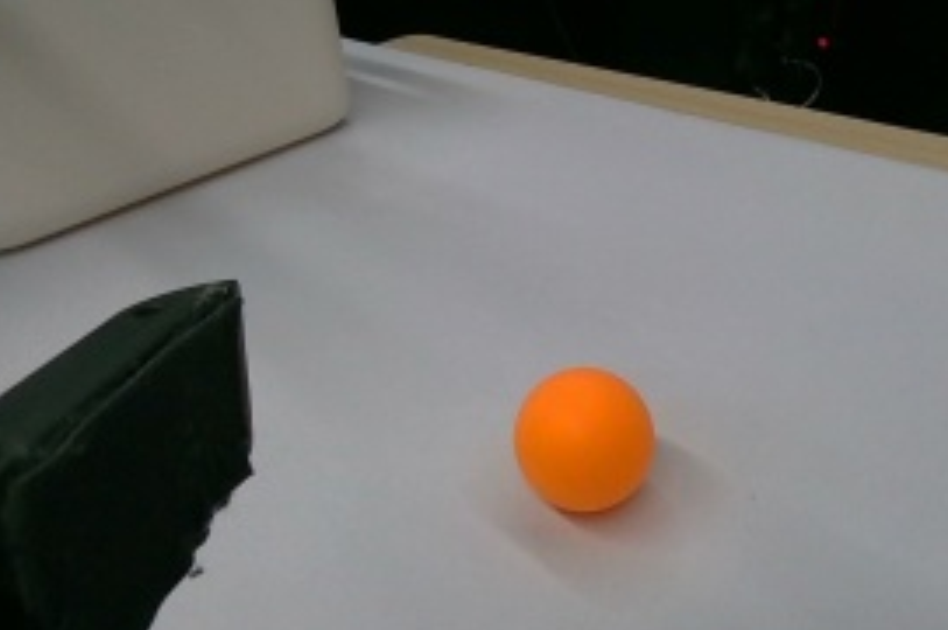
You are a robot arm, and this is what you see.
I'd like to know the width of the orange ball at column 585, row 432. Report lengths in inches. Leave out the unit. 1.5
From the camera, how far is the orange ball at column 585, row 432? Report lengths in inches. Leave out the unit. 7.9
